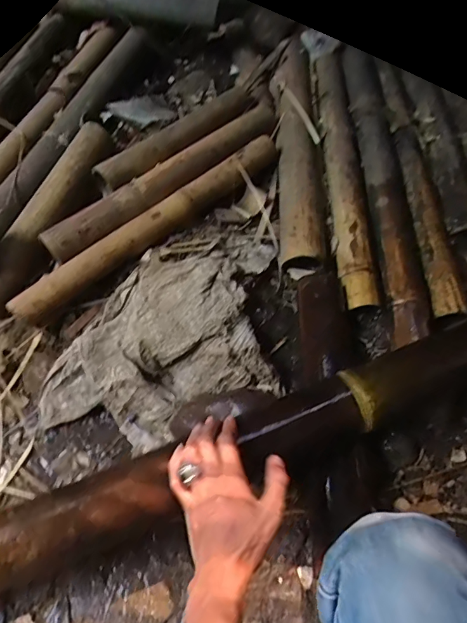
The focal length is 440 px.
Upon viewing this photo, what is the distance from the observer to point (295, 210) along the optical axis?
2.578 ft

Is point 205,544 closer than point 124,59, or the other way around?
point 205,544

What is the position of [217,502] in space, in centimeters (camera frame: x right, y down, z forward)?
(-1.6, 19.4, 45.0)

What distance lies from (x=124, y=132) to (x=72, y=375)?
0.520 meters

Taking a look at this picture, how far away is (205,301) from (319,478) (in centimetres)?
31.8

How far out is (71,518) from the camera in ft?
1.550

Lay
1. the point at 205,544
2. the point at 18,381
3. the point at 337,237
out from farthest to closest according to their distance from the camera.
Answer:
the point at 337,237 > the point at 18,381 > the point at 205,544

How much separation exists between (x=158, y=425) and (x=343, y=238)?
1.477 feet

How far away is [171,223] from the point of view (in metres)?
0.790

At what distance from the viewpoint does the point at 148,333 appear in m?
0.696

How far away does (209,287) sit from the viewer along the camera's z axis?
2.294 ft

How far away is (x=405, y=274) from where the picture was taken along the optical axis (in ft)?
2.427

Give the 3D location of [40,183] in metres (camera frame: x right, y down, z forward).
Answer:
(-0.354, -0.235, 0.814)

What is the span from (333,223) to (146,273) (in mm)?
350

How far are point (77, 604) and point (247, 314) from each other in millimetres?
465

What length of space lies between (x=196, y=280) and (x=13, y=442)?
38.8cm

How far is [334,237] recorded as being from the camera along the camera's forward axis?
0.810 m

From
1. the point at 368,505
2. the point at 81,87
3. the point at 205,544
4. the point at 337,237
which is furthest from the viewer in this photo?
the point at 81,87

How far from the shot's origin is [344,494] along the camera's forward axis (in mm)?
652

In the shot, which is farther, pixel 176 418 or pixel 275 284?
pixel 275 284

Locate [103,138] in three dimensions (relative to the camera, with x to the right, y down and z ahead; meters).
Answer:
(-0.254, -0.338, 0.866)

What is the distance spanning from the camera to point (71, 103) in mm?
905

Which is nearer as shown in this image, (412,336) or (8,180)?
(412,336)
